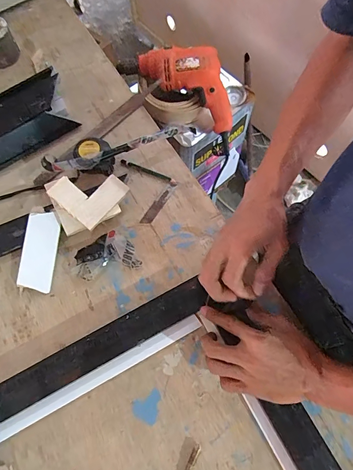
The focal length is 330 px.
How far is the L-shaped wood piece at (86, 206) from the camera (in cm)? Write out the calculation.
Edge pixels: (45, 189), (129, 189)
Actual size across the view ≈ 13.1 cm
Size in the image = 129 - 45 = 84 px
Distance = focal length · actual size / size in the image = 330 · 13.1 / 84 = 51.5 cm
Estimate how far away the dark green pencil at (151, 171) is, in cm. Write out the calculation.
Edge pixels: (120, 161), (176, 183)
Actual size across the view ≈ 10.3 cm
Size in the image = √((176 - 120)² + (183 - 161)²) = 60 px
Distance = focal length · actual size / size in the image = 330 · 10.3 / 60 = 56.7 cm
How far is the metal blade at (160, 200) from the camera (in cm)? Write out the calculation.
Edge pixels: (175, 181), (144, 223)
Actual size across the view ≈ 8.8 cm
Size in the image = √((175 - 144)² + (223 - 181)²) = 52 px
Distance = focal length · actual size / size in the image = 330 · 8.8 / 52 = 55.8 cm
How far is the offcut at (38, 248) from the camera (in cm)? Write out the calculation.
Edge pixels: (49, 212), (36, 291)
Actual size across the view ≈ 12.3 cm
Size in the image = √((49 - 36)² + (291 - 212)²) = 80 px
Distance = focal length · actual size / size in the image = 330 · 12.3 / 80 = 50.7 cm
